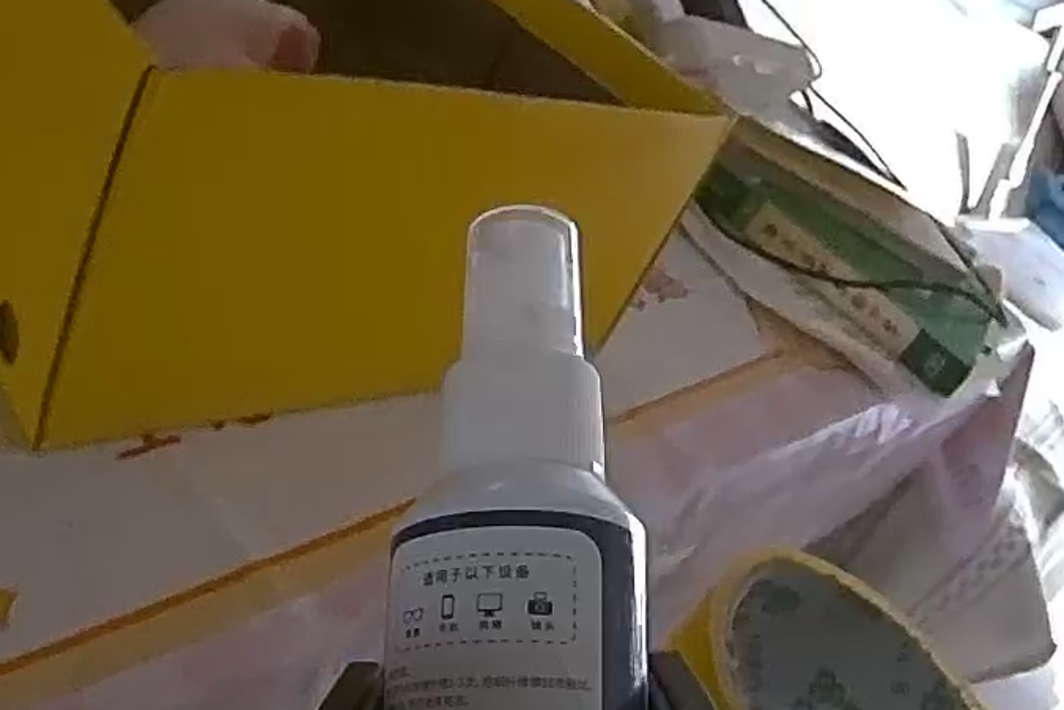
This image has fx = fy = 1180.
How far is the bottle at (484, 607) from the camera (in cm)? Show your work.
Real size ≈ 3.0 cm
Endpoints: (388, 608), (646, 607)
Size in the image = √((646 - 388)² + (608 - 607)²) = 258 px
Distance = focal length × real size / size in the image = 1180 × 3.0 / 258 = 13.7 cm
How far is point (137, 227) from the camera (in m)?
0.274
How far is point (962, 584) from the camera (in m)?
0.976
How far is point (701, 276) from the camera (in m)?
0.615
